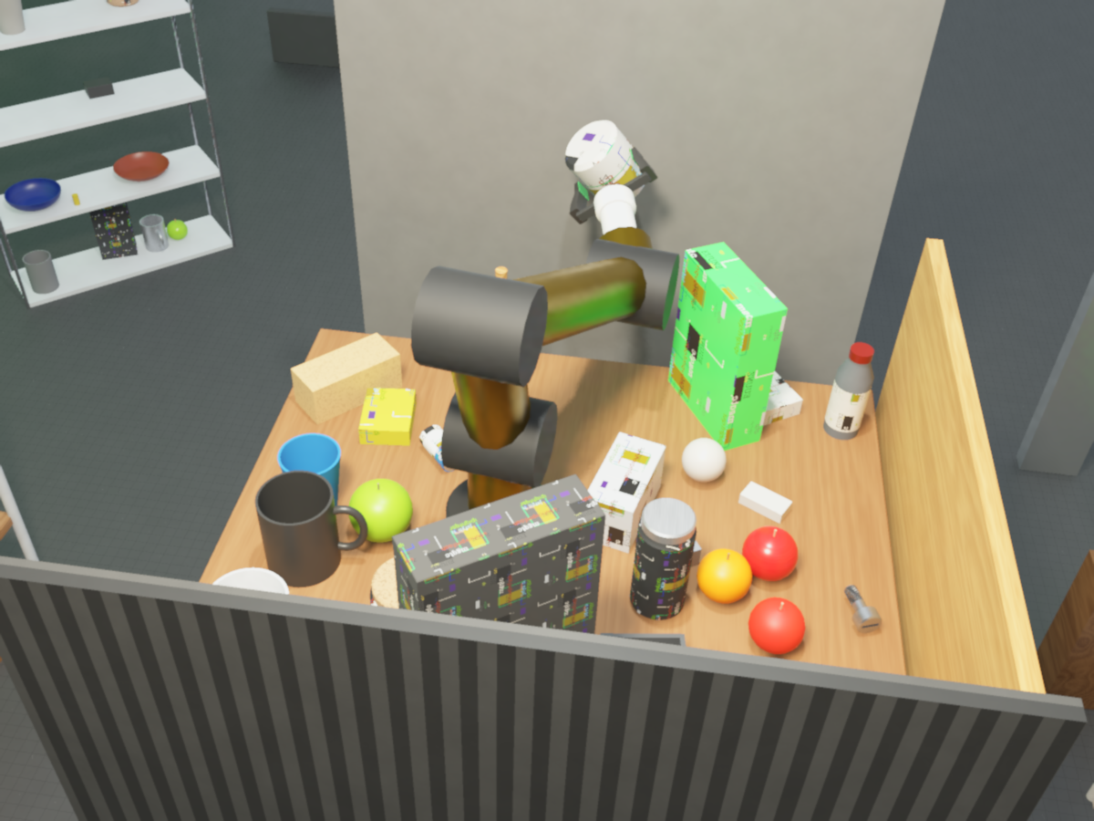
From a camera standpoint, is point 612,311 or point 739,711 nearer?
point 739,711

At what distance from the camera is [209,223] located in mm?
3427

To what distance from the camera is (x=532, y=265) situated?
186.4cm

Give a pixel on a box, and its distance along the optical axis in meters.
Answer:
(627, 487), 1.362 meters

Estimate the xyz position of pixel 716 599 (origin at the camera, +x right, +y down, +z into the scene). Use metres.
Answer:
(0.195, 0.218, 1.305)

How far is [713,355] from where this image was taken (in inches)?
58.26

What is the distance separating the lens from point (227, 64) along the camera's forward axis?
4283 millimetres

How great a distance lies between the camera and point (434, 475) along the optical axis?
147.1cm

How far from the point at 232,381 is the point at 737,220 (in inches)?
63.07

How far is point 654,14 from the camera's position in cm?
156.4

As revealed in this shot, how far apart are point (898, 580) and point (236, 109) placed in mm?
3285

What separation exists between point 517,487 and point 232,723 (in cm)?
46.4

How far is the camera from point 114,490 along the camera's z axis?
102.32 inches

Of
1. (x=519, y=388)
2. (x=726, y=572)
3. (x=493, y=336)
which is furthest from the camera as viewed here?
(x=726, y=572)

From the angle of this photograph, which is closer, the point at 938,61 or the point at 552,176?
the point at 552,176

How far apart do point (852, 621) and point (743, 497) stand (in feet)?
0.713

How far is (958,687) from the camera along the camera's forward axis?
81.5 cm

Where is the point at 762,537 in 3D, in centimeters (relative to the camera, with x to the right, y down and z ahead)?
(25.3, 14.9, 132.7)
